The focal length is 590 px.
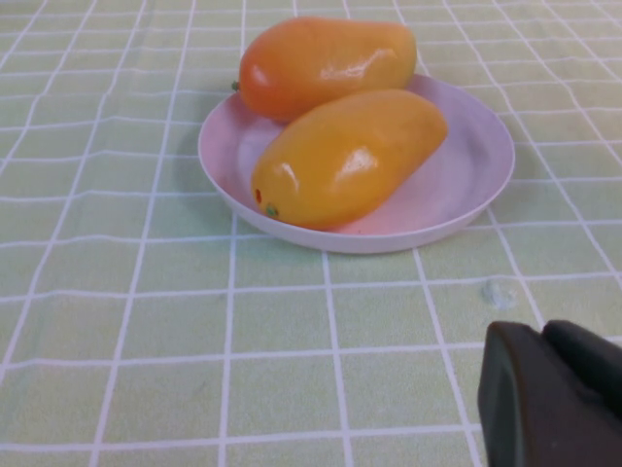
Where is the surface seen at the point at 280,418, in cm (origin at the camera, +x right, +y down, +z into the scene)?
(-1.1, 7.2, 23.9)

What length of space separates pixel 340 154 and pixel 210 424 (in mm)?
140

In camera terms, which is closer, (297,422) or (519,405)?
(519,405)

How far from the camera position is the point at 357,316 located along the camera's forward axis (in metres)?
0.279

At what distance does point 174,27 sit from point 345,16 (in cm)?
15.9

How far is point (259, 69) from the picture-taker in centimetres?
36.6

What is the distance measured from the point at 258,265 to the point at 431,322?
0.303ft

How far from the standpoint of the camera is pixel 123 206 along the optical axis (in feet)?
1.124

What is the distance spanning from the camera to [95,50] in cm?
50.2

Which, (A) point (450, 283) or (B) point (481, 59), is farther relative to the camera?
(B) point (481, 59)

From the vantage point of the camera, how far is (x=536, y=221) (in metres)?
0.330

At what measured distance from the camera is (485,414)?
112 millimetres

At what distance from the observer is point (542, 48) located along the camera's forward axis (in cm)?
49.8

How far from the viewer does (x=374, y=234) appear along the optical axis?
0.959ft

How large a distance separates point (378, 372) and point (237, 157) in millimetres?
182

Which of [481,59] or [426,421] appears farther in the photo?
[481,59]

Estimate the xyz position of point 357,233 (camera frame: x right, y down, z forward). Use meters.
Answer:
(0.027, -0.004, 0.318)

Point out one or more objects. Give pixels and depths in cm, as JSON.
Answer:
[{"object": "pink plate", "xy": [466, 165], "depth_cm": 36.6}]
